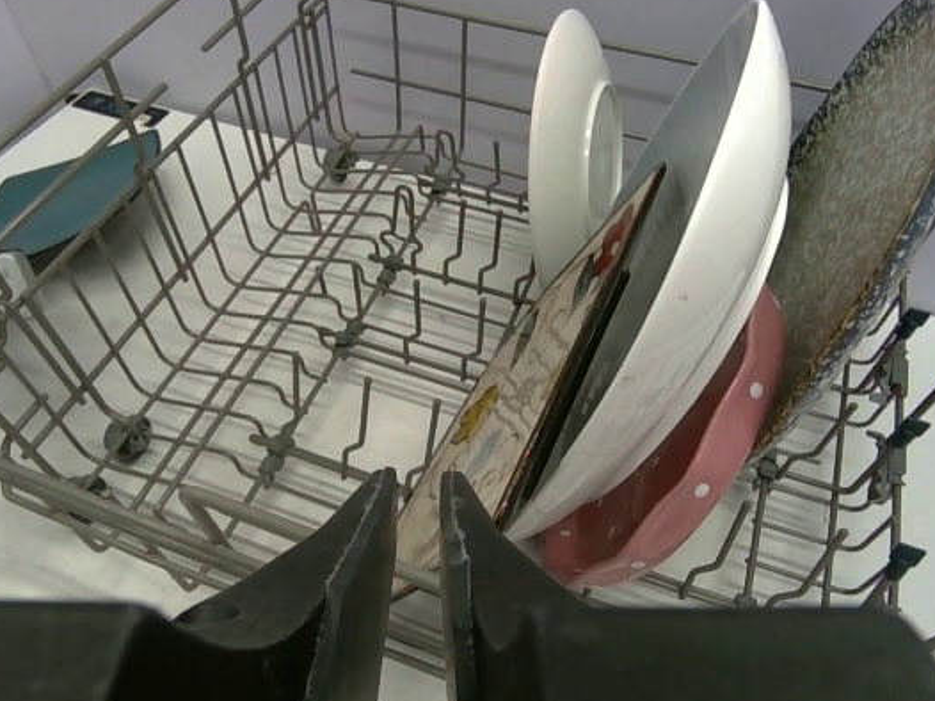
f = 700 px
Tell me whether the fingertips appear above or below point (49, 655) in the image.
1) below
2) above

2) above

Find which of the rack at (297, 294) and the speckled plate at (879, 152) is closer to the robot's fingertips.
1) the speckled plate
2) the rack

1) the speckled plate

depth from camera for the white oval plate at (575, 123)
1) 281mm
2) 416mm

2) 416mm

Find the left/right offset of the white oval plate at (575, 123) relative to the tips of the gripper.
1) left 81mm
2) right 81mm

2) right 81mm

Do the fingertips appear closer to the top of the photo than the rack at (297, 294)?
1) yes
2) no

2) no

